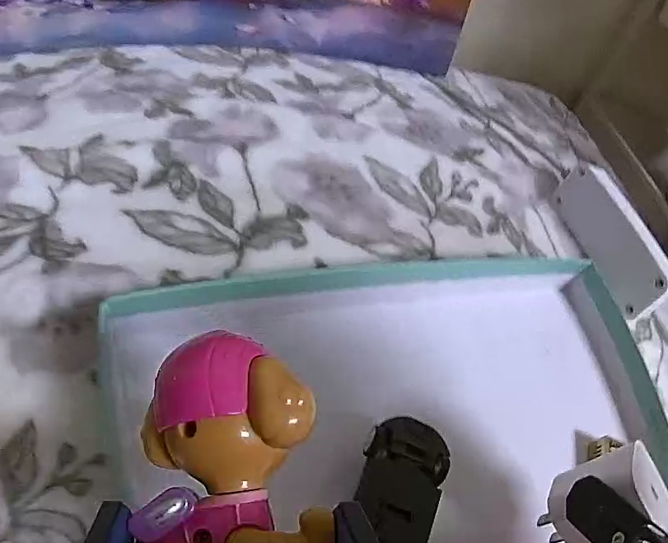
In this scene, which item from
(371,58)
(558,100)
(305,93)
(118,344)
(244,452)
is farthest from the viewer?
(558,100)

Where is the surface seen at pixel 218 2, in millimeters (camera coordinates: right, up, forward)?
(-76, 216, 353)

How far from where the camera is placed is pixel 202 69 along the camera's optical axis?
35.1 centimetres

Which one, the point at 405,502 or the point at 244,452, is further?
the point at 405,502

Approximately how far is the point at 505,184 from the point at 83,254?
0.968ft

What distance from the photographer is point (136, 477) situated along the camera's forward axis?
0.170m

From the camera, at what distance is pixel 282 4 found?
0.368m

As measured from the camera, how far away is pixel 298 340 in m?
0.230

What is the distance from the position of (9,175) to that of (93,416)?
0.495 feet

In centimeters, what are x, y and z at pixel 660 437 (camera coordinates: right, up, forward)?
(20.5, -8.3, 25.1)

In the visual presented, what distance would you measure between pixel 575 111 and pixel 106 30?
55.4 centimetres

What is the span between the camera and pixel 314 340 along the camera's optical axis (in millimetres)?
233

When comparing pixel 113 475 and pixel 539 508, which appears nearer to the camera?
pixel 113 475

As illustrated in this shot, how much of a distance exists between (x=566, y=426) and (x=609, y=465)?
0.098 meters

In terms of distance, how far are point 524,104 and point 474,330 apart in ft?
1.063

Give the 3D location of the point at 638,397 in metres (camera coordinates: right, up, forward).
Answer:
(0.194, -0.063, 0.268)

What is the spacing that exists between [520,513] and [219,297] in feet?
0.571

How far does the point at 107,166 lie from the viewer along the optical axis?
0.265 m

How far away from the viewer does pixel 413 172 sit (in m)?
0.338

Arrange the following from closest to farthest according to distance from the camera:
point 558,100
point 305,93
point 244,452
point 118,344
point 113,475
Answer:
point 244,452 < point 113,475 < point 118,344 < point 305,93 < point 558,100

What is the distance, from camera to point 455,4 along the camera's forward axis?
39.6 centimetres

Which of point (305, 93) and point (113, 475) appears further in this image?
point (305, 93)

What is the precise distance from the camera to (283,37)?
0.388 m
